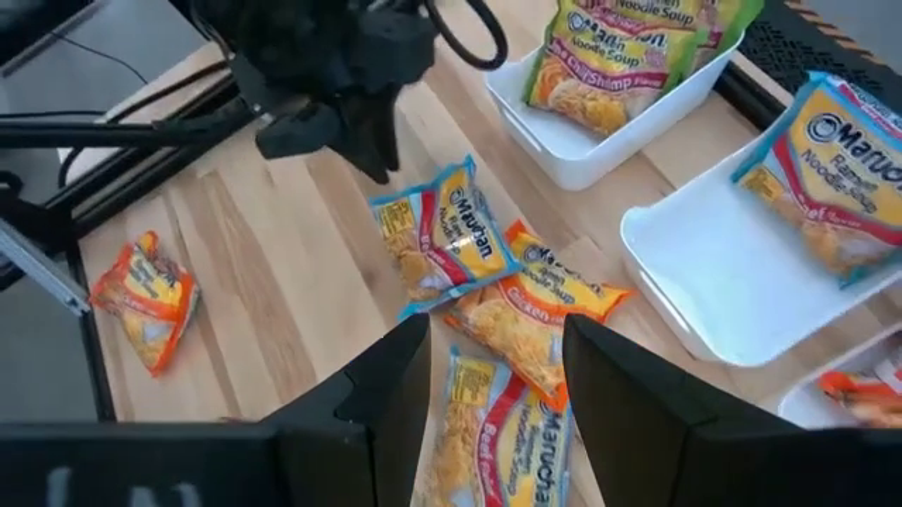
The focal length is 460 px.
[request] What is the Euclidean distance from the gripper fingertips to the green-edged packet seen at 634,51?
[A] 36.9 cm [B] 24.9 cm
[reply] [A] 36.9 cm
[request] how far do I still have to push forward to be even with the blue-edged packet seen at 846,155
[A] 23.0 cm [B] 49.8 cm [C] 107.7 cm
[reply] [A] 23.0 cm
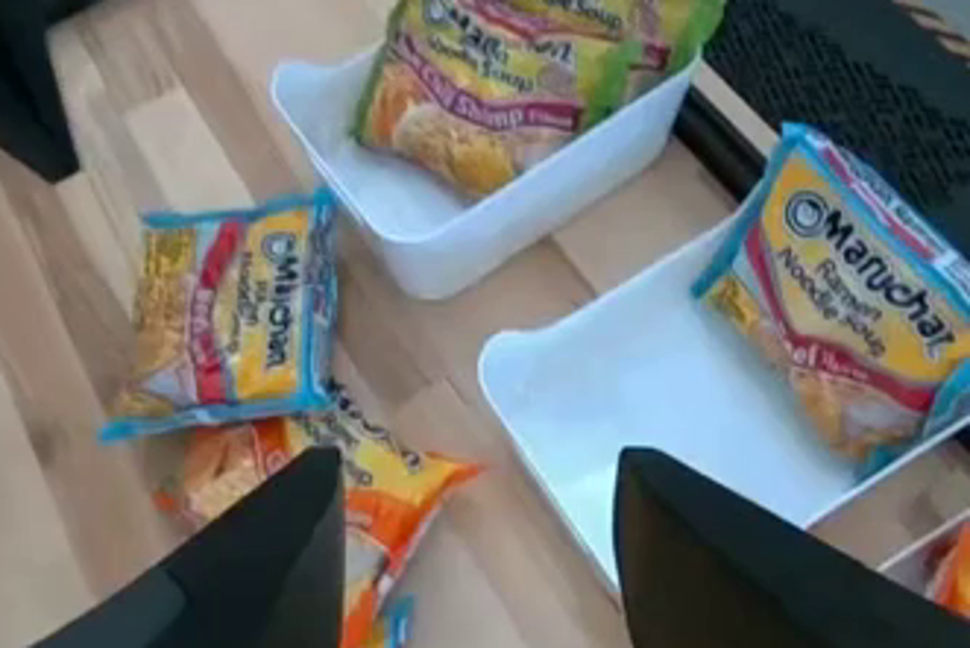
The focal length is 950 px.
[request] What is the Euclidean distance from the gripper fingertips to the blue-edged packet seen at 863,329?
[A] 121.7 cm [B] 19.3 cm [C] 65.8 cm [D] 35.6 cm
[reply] [D] 35.6 cm
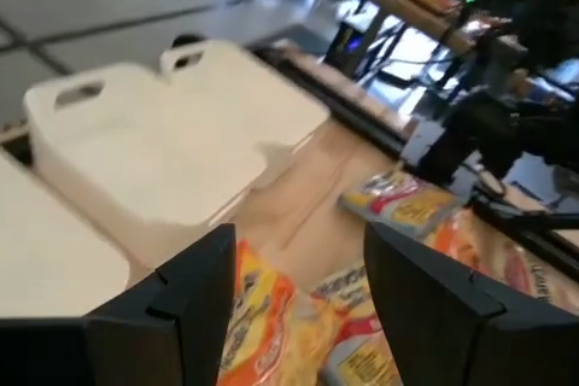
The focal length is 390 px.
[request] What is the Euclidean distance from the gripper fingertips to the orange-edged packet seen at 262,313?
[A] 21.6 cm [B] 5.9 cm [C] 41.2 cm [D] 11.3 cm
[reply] [A] 21.6 cm
